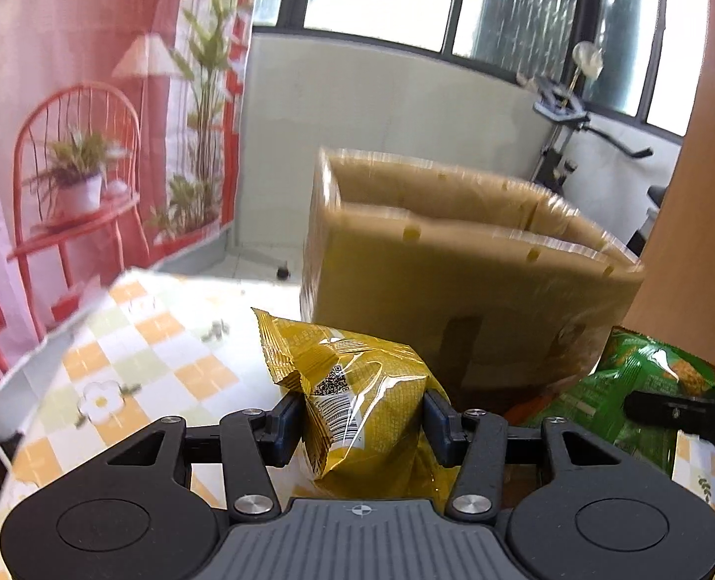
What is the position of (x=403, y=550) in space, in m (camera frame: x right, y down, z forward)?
(0.007, 0.039, 0.045)

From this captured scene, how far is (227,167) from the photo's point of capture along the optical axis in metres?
1.20

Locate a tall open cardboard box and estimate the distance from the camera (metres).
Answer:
(459, 300), 0.205 metres

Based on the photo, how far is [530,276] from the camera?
19.8 centimetres

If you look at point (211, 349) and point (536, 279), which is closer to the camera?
point (536, 279)

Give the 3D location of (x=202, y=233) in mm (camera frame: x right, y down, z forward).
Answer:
(-535, -200, 1191)

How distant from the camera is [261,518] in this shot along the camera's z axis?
0.05 metres

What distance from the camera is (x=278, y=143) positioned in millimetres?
1519

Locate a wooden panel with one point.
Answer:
[706, 197]

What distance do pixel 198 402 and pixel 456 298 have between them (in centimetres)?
23.9

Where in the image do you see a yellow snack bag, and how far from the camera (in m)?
[365,399], 0.120 m

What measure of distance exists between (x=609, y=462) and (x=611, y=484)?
14 mm

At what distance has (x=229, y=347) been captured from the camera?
0.37m

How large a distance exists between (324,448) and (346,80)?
1.63 meters

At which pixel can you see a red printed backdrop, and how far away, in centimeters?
(73, 147), 63.5 centimeters

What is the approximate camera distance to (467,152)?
1.65 metres

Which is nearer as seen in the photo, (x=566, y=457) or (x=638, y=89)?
(x=566, y=457)

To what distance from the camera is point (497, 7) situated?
1447 mm

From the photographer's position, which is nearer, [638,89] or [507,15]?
[638,89]

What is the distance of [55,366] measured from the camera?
0.29 m

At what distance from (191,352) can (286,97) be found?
1.41 m
